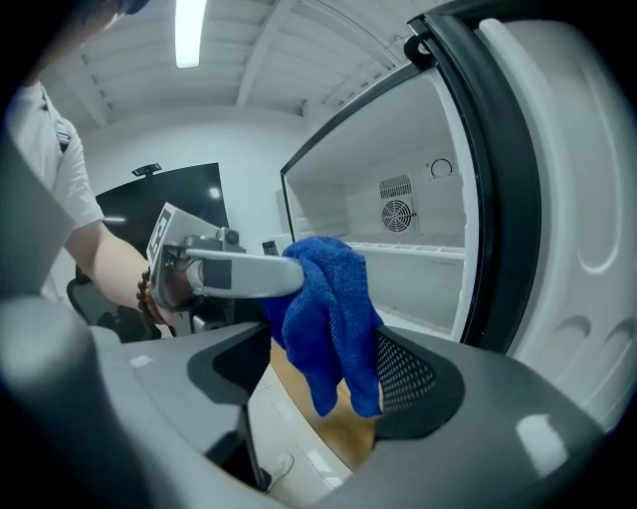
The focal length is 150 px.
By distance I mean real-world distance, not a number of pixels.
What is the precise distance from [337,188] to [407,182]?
21.7 cm

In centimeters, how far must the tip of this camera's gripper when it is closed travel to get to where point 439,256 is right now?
16.9

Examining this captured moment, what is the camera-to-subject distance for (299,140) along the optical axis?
71.12 inches

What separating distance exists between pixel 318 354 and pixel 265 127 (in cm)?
231.8

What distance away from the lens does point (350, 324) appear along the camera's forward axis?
82mm

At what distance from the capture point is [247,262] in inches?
3.46

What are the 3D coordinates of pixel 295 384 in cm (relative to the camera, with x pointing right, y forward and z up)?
(-5.6, 26.2, -29.0)

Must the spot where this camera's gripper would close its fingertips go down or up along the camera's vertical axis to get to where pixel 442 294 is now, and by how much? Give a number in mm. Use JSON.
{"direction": "down", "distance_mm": 53}

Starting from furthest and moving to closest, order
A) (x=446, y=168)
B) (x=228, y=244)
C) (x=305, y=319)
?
1. (x=446, y=168)
2. (x=228, y=244)
3. (x=305, y=319)

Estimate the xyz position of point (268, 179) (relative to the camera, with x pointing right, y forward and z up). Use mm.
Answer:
(-625, 1641, 855)

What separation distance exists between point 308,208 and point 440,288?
40.2 cm

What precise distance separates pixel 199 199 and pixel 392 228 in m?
1.337

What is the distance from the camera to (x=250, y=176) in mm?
1529

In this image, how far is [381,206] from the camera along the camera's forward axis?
39.1 cm

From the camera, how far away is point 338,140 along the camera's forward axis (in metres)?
0.219

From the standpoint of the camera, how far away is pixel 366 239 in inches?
18.23

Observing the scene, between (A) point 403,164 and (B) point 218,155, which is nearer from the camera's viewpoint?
(A) point 403,164

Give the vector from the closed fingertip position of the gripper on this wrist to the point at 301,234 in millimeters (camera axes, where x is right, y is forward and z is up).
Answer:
(-47, 300, 100)

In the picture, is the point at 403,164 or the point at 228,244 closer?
the point at 228,244

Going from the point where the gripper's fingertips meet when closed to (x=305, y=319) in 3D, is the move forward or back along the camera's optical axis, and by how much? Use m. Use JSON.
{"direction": "back", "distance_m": 0.022}

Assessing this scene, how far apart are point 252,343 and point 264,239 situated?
1724 millimetres

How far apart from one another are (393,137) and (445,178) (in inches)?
5.55

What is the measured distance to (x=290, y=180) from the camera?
37.3 centimetres

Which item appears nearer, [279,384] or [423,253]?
[423,253]

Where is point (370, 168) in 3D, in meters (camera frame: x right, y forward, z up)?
(0.137, 0.373, 0.228)

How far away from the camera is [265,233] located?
1666 mm

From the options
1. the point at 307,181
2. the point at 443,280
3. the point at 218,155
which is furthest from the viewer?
the point at 218,155
